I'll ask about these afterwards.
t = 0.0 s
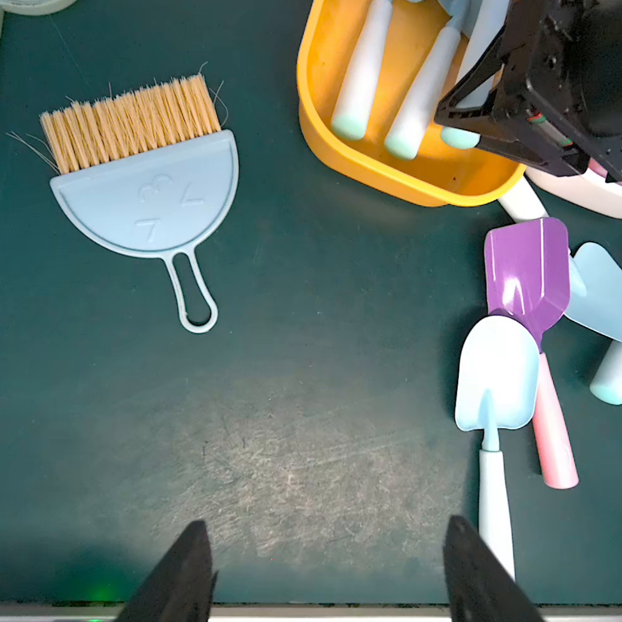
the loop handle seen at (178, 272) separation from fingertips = 234mm
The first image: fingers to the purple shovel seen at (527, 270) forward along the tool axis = 241mm
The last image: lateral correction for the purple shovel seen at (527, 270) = right
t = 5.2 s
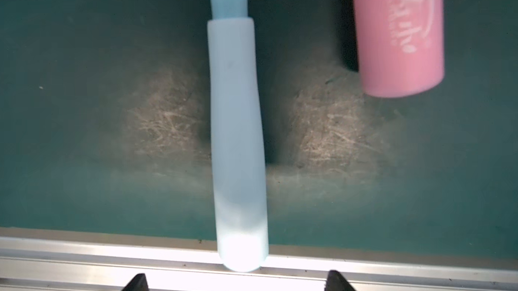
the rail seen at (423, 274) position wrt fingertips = 124mm right; 68mm down; 44mm forward
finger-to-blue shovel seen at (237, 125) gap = 53mm
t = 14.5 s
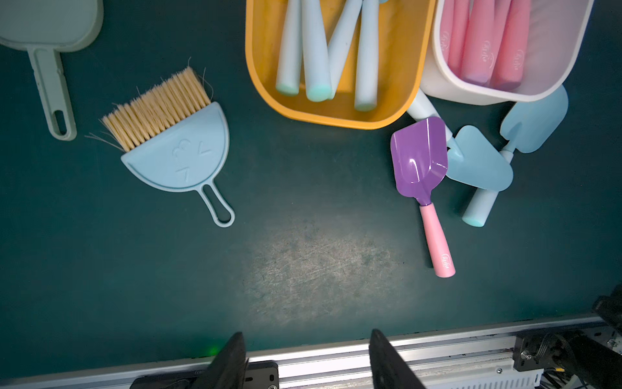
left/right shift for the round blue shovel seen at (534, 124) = 307mm right
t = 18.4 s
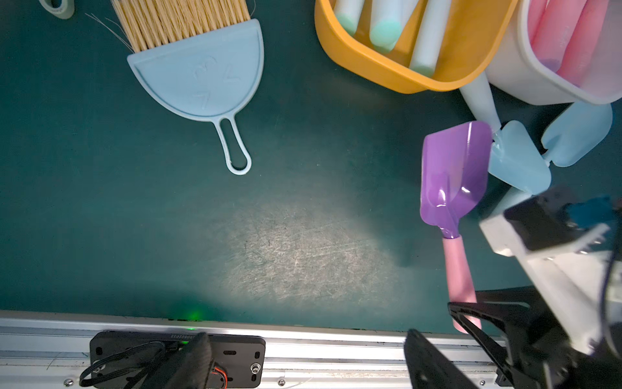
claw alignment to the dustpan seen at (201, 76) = 101mm left; 96mm up
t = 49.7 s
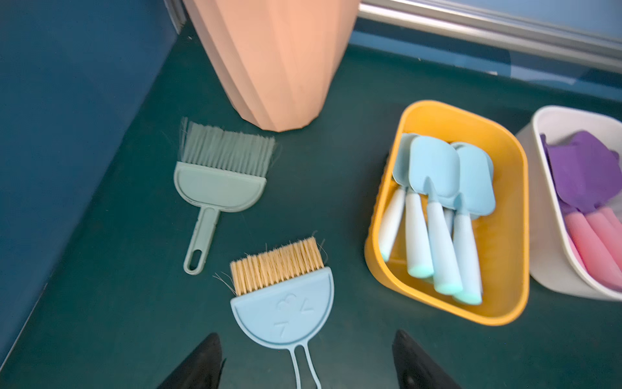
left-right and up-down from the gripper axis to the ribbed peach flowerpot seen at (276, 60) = 31mm left; 110mm up
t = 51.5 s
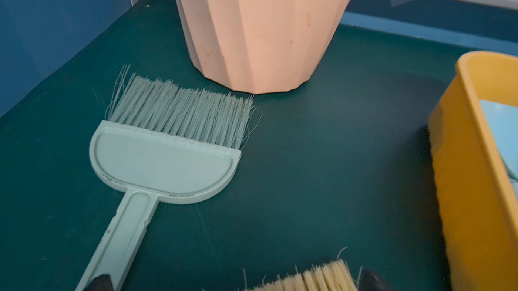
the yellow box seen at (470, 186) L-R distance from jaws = 138mm right
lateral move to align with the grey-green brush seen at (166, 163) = 51mm left
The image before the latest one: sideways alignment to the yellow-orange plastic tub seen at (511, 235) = 230mm right
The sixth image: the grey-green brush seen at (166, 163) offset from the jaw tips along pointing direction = 87mm
